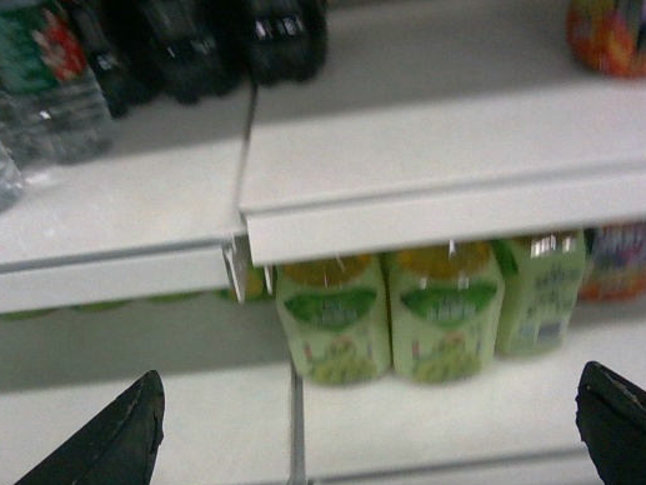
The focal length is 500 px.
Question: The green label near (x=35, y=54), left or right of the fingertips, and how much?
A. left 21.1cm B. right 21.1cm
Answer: A

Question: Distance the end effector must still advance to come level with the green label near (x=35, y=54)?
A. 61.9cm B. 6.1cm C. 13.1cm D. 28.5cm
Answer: D

